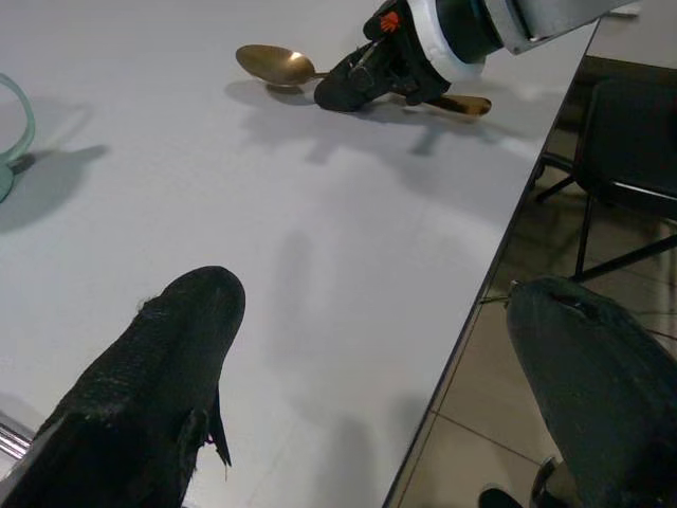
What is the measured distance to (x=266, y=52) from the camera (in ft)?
1.092

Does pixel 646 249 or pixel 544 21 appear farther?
pixel 646 249

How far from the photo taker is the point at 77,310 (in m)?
0.217

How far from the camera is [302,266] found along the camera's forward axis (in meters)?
0.228

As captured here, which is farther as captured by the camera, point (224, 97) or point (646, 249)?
point (646, 249)

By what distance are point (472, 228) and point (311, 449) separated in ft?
0.470

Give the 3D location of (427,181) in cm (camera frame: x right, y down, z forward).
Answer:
(5.3, -4.4, 26.2)

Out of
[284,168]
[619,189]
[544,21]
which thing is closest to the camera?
[544,21]

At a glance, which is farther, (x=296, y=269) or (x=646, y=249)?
(x=646, y=249)

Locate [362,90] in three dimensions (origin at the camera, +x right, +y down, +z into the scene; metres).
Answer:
(0.014, -0.106, 0.279)

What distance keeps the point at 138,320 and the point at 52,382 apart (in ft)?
0.532

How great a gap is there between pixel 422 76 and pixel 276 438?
206mm

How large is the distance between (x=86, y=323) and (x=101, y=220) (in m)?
0.072

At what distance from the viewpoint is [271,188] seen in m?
0.265

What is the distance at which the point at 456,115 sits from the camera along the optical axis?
0.300m

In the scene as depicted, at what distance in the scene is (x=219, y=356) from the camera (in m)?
0.086

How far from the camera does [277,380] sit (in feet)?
0.624

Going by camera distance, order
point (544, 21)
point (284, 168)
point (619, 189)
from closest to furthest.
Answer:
1. point (544, 21)
2. point (284, 168)
3. point (619, 189)

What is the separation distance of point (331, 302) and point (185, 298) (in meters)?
0.139

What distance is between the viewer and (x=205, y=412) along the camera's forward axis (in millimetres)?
77

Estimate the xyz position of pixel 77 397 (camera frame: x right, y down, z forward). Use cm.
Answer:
(-3.5, 1.9, 5.7)

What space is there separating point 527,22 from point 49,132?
0.324m

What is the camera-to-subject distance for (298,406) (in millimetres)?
183
